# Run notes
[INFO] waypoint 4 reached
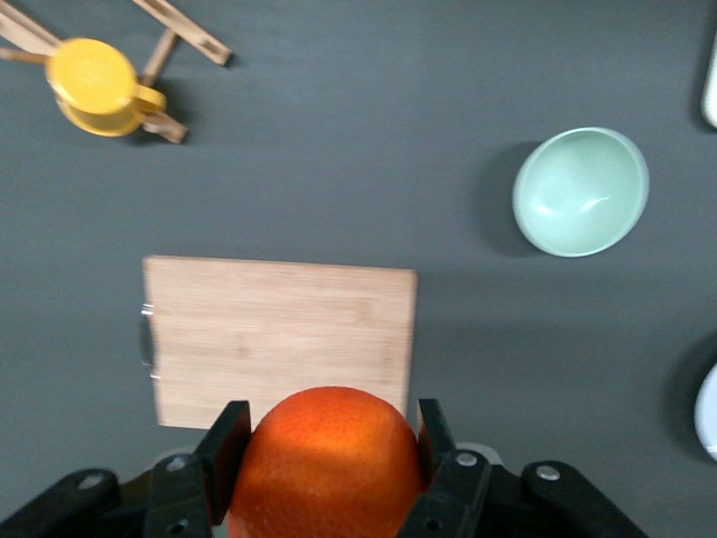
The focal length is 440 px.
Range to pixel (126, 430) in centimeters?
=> Around 61 centimetres.
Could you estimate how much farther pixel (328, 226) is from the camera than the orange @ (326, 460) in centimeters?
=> Around 40 centimetres.
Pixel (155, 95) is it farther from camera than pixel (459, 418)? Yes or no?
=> No.
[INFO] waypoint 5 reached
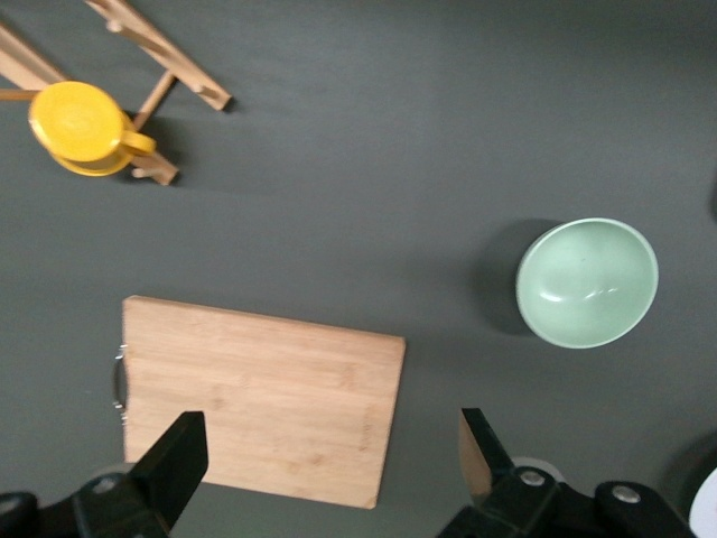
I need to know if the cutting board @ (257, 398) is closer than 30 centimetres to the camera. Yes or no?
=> No.
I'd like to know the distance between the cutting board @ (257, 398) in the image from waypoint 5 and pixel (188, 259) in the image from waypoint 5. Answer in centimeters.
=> Around 18 centimetres.
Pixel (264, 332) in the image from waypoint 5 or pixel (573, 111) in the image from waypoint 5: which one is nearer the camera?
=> Pixel (573, 111) in the image from waypoint 5.
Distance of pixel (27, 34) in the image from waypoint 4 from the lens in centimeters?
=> Around 42 centimetres.
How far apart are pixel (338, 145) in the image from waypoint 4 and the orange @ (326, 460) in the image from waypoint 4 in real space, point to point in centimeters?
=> Around 42 centimetres.
